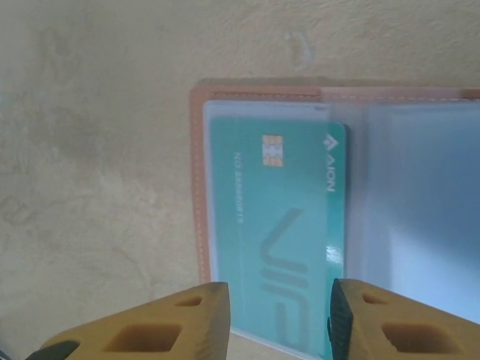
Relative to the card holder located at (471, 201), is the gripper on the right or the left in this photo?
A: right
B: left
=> B
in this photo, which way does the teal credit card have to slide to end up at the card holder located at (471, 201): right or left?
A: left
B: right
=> B
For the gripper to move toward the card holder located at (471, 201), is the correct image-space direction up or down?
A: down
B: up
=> B
